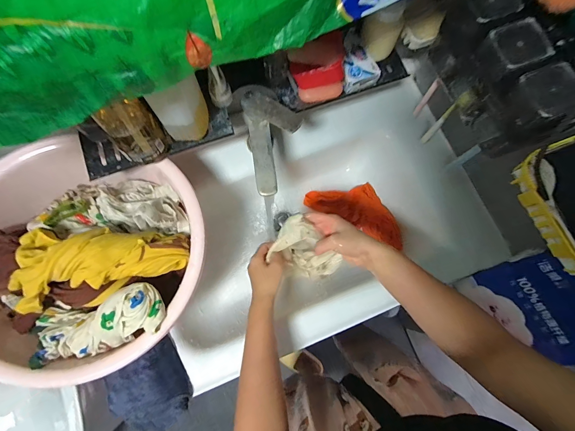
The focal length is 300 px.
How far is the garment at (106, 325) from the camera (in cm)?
43.1
